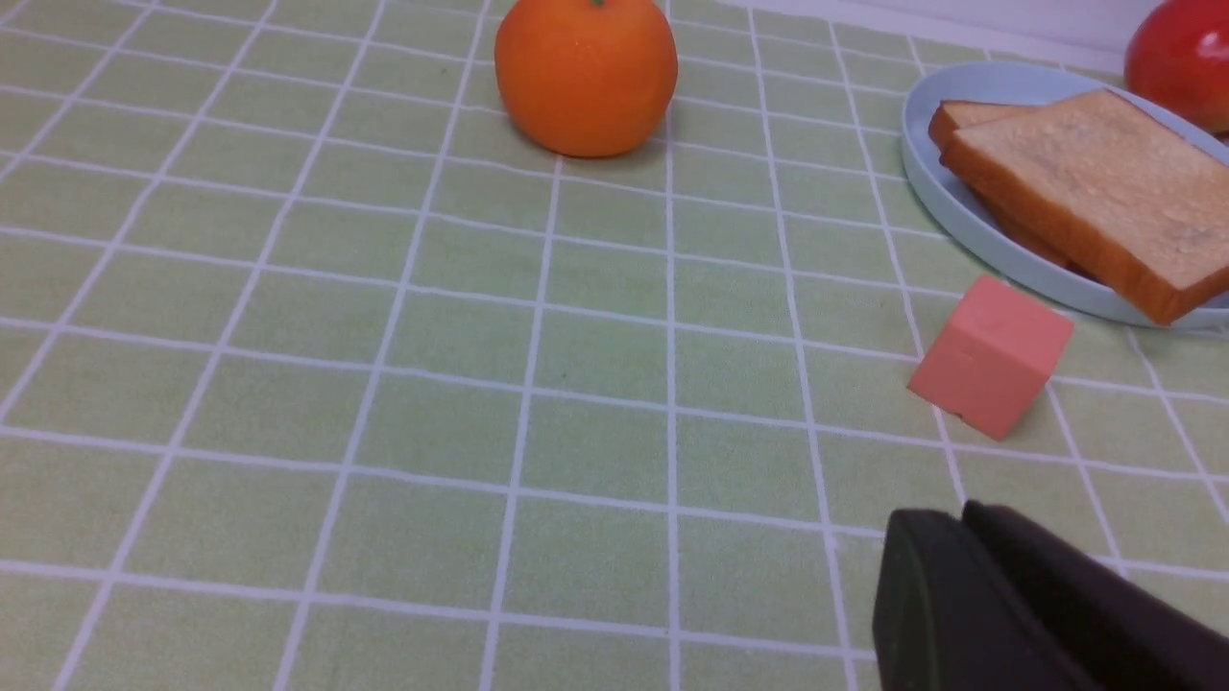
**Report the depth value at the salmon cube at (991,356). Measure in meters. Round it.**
0.28 m

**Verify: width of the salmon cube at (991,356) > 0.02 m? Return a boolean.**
true

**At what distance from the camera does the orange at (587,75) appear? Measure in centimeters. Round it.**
33 cm

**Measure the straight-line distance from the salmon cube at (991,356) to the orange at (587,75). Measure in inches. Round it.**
7 in

